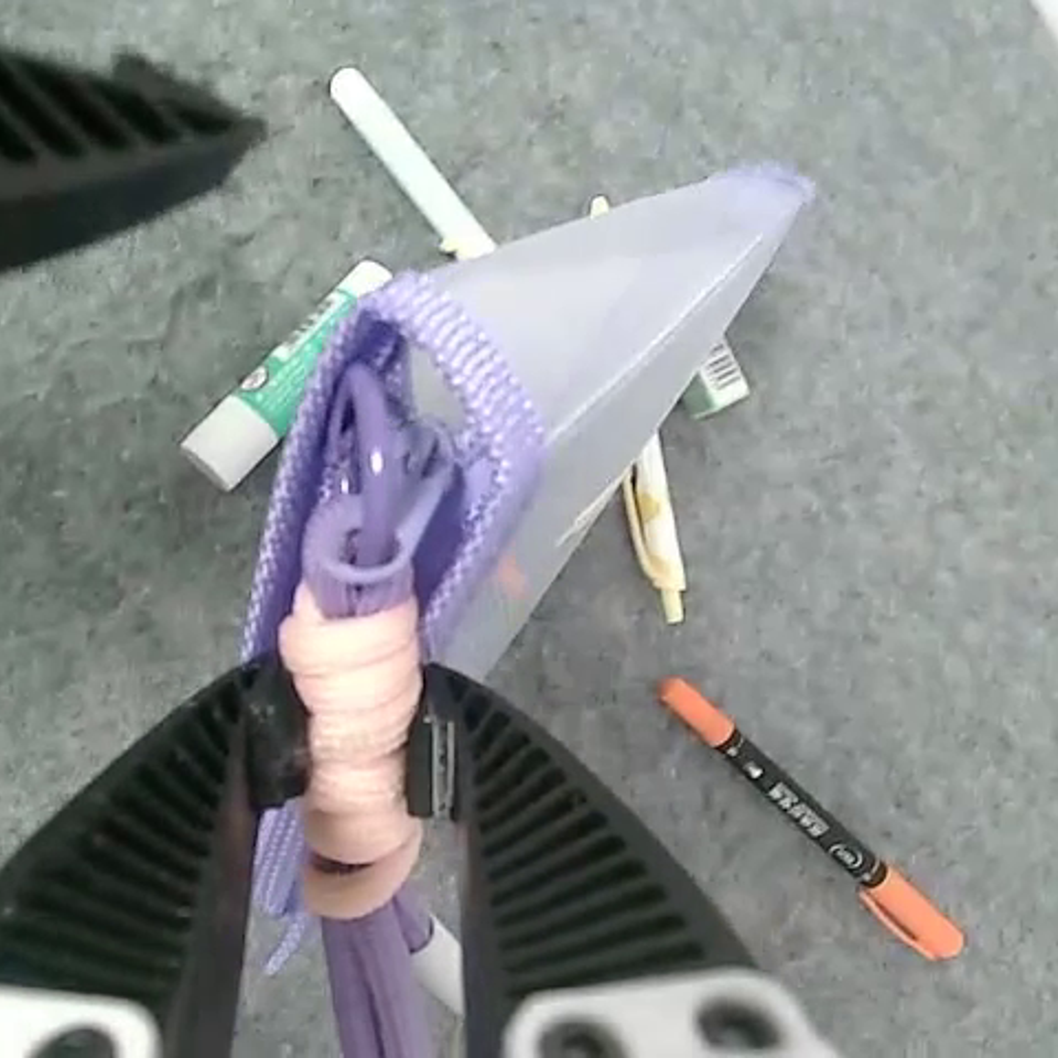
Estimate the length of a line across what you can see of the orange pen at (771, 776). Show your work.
True size ~ 14.0 cm
Edge pixels: (672, 678), (953, 958)
Apparent size = sqrt((953 - 672)**2 + (958 - 678)**2) = 397 px
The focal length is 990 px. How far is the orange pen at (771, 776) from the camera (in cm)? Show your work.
Depth = focal length * true size / apparent size = 990 * 14.0 / 397 = 34.9 cm
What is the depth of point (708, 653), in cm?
33.8
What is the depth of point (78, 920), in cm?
8.3
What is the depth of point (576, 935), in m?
0.084
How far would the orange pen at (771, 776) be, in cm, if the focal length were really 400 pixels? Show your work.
Depth = focal length * true size / apparent size = 400 * 14.0 / 397 = 14.1 cm
